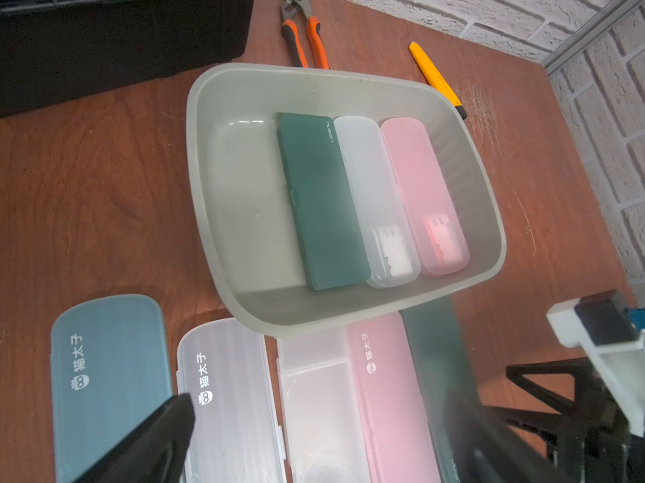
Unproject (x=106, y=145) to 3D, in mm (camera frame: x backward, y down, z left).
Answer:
(-270, -90, 214)

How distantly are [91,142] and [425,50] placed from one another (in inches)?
21.11

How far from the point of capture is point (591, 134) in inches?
24.12

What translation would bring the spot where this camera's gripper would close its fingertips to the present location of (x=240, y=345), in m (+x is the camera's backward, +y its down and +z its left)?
(-0.154, 0.037, 0.076)

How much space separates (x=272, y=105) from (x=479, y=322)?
14.69 inches

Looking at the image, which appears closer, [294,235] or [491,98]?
[294,235]

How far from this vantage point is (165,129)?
29.4cm

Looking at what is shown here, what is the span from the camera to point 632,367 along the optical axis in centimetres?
20.4

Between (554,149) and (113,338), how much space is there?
78.0cm

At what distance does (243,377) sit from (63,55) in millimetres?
296

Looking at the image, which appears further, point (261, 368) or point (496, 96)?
point (496, 96)

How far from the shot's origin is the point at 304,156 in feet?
1.028

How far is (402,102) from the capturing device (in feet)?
1.239

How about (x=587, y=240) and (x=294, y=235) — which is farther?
(x=587, y=240)

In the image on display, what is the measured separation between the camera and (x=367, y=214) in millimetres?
330

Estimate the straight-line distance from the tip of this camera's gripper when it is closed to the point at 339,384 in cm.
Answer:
19.1

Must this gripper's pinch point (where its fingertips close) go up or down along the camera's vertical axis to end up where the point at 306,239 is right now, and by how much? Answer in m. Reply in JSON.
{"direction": "up", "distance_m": 0.054}

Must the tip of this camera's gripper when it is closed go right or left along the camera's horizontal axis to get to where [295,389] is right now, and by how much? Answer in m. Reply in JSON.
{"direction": "left", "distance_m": 0.025}

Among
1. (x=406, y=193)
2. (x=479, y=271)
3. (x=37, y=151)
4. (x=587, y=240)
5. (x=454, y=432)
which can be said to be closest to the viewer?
(x=454, y=432)

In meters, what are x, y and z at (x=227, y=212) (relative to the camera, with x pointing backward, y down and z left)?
(-0.286, -0.028, 0.101)

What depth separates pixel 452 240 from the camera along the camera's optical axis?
1.158 feet

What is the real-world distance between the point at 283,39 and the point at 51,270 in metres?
0.379

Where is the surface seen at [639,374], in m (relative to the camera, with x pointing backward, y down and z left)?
(-0.202, 0.094, -0.239)

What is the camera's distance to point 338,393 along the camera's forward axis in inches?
10.40

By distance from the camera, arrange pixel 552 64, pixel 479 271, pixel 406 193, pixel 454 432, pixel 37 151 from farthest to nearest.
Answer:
pixel 552 64 > pixel 406 193 > pixel 479 271 > pixel 37 151 > pixel 454 432

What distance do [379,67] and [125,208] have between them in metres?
0.414

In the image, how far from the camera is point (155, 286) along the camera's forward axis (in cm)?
24.8
